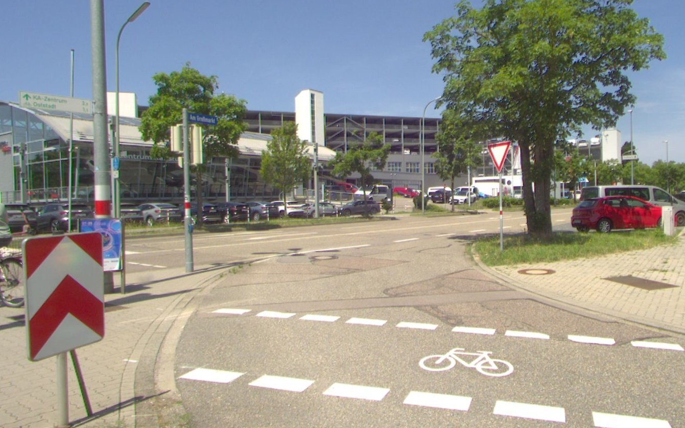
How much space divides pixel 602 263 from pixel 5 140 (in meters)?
56.8

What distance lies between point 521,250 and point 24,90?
10.9 meters

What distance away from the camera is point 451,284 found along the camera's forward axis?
30.4 feet

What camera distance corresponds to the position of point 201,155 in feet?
38.6

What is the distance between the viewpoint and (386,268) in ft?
38.1

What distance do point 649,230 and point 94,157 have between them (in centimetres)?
4213

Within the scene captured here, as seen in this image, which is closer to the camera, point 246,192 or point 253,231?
point 253,231

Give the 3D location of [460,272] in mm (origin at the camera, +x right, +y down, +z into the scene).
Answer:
(2596, 1231, 10807)

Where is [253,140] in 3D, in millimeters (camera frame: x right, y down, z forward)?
(-10733, -8749, 63074)

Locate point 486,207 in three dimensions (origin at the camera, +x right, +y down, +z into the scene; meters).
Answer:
(16.54, -0.68, 56.30)

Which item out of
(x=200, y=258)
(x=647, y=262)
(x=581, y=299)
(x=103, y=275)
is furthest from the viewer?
(x=200, y=258)

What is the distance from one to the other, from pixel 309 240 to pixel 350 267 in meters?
8.23

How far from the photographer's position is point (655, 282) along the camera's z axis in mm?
8545

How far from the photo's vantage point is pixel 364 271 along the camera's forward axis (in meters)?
11.2

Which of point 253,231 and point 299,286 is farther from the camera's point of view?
point 253,231

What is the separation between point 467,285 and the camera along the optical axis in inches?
363

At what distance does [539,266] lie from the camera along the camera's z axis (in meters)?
10.9

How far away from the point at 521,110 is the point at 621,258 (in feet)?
15.1

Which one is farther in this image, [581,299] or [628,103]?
[628,103]

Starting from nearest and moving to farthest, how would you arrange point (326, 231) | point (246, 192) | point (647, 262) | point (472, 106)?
point (647, 262) → point (472, 106) → point (326, 231) → point (246, 192)

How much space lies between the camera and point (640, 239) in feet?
47.4

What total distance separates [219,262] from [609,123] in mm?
12128

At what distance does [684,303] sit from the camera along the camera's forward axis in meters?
6.94
